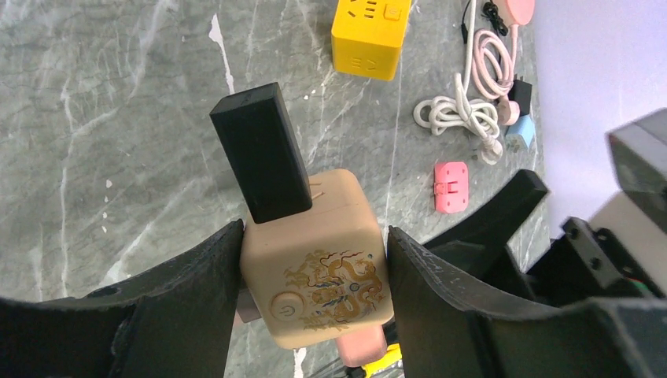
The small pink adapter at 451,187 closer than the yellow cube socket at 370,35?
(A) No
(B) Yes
(A)
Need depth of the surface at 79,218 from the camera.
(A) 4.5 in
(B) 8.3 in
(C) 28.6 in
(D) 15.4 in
(B)
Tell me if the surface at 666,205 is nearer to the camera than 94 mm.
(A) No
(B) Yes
(A)
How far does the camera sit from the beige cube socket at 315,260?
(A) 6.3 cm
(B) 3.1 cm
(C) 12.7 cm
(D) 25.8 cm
(C)
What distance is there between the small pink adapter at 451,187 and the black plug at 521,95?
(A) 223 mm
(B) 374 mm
(A)
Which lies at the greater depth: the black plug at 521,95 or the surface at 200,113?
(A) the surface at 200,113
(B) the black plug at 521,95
(B)
